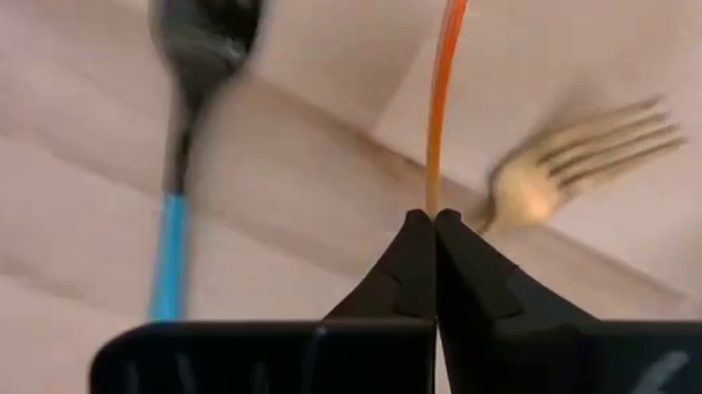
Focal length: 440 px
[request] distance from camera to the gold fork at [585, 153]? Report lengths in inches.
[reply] 5 in
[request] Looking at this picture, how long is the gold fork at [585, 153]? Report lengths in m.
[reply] 0.05 m
